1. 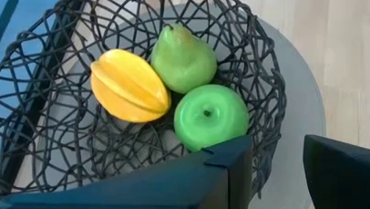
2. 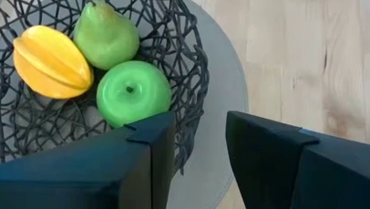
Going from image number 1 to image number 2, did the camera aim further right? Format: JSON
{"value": "yes"}

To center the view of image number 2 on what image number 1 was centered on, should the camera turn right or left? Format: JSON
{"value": "left"}

